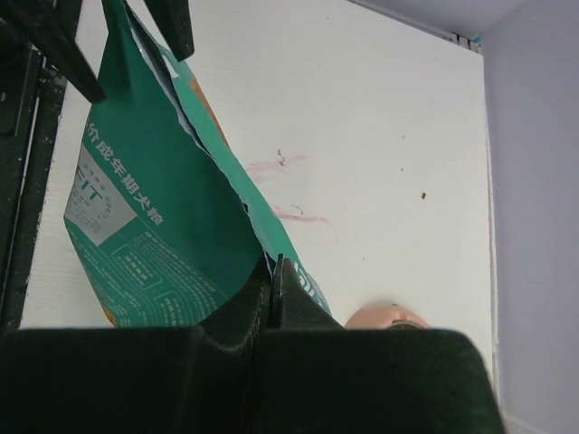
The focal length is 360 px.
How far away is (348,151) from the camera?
56.8 centimetres

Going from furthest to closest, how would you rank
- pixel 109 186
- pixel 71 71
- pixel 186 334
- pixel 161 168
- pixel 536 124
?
pixel 536 124 → pixel 109 186 → pixel 161 168 → pixel 71 71 → pixel 186 334

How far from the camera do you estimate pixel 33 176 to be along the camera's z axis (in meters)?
0.405

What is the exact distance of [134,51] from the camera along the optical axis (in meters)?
0.136

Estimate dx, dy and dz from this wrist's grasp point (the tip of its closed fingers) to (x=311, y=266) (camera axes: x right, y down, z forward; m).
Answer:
(0.035, 0.049, 0.368)

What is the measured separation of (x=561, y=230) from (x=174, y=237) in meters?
0.630

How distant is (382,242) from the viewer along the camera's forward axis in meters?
0.568

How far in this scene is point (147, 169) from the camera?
0.158 metres

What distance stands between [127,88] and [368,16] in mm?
604

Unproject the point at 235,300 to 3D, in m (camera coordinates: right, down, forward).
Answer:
(-0.015, 0.023, 0.098)

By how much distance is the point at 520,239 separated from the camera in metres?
0.627

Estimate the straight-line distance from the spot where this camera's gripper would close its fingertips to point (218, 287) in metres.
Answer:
0.048

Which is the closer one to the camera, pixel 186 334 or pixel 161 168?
pixel 186 334

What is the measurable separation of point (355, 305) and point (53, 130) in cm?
46.3

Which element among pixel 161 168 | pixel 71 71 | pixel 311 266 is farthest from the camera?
pixel 311 266

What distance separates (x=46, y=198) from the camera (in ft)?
1.323

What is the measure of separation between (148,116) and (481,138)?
70.4 cm

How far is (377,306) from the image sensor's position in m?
0.549

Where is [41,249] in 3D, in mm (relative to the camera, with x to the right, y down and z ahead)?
(-282, 34, 395)

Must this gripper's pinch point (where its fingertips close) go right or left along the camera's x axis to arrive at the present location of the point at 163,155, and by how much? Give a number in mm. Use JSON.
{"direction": "left", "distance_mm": 48}

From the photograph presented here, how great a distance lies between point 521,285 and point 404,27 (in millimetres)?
512

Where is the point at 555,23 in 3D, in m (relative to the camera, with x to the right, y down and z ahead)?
(0.458, -0.341, 0.612)

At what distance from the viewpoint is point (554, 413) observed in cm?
54.8

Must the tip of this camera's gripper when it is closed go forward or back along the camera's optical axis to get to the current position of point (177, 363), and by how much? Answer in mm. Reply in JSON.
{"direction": "back", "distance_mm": 115}

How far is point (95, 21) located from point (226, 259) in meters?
0.454

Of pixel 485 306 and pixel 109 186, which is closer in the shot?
pixel 109 186

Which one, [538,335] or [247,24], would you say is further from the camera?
[538,335]
